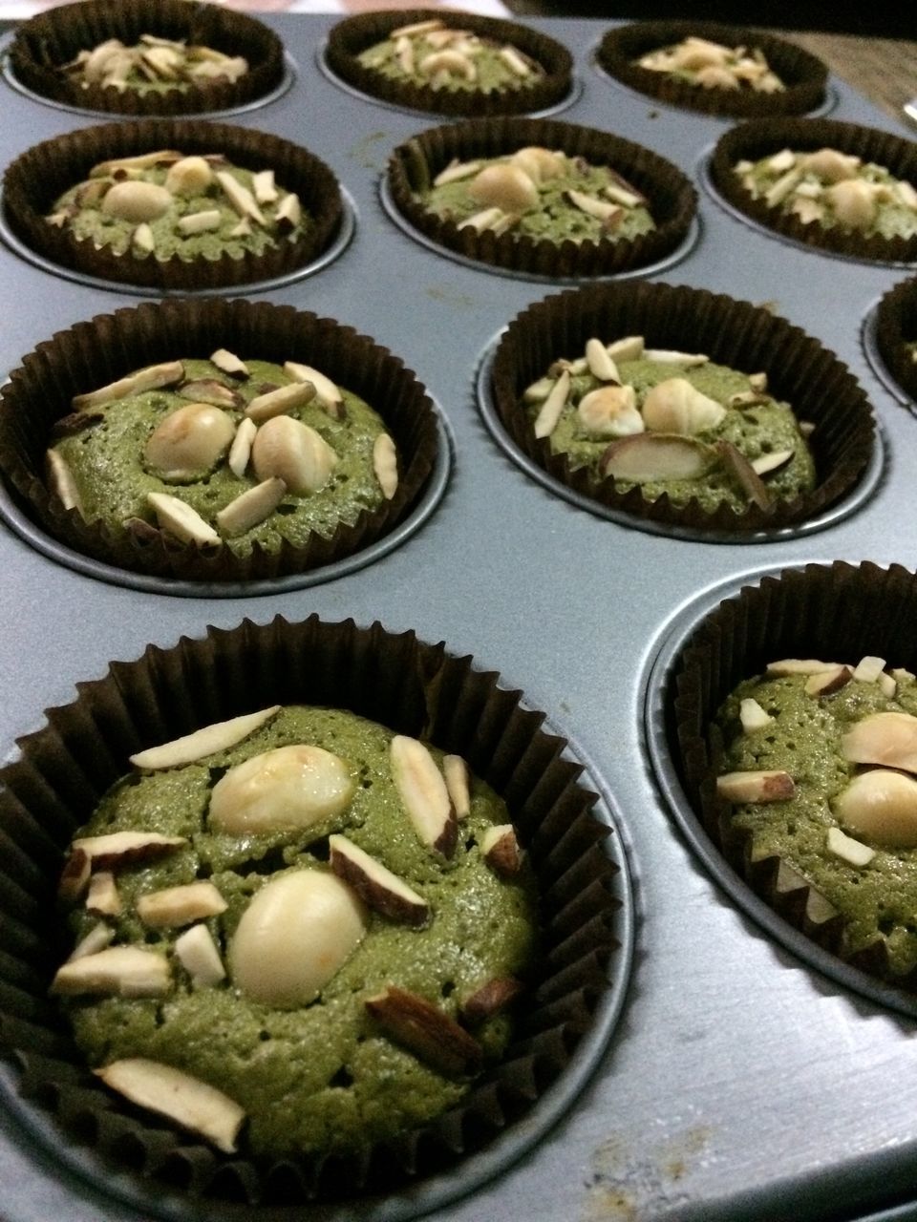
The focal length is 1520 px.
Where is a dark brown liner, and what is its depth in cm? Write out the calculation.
Location: (691, 334)
Endpoints: (504, 337), (871, 432)
Size in the image = √((871 - 504)² + (432 - 337)²) = 379 px
True size ≈ 6.5 cm
Depth = focal length × true size / size in the image = 1520 × 6.5 / 379 = 26.1 cm
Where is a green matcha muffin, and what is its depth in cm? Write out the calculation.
Location: (681, 409)
Endpoints: (494, 361), (868, 456)
Size in the image = √((868 - 494)² + (456 - 361)²) = 386 px
True size ≈ 6.3 cm
Depth = focal length × true size / size in the image = 1520 × 6.3 / 386 = 24.8 cm
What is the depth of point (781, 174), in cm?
30.8
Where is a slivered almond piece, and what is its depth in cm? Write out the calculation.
Location: (203, 741)
Endpoints: (135, 767), (279, 710)
Size in the image = √((279 - 135)² + (767 - 710)²) = 155 px
True size ≈ 2.0 cm
Depth = focal length × true size / size in the image = 1520 × 2.0 / 155 = 19.6 cm
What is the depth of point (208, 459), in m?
0.222
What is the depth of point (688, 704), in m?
0.201
